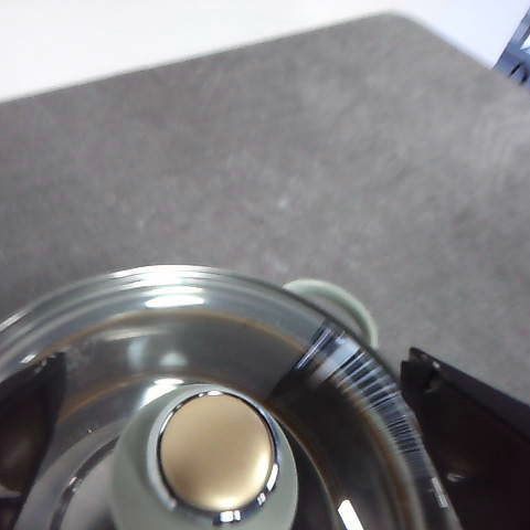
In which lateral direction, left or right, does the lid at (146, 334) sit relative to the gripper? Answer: I'm going with left.
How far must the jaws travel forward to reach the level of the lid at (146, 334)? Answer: Around 13.8 centimetres to go.
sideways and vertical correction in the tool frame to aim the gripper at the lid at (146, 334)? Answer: It's 5.1 centimetres to the left and 6.4 centimetres down.
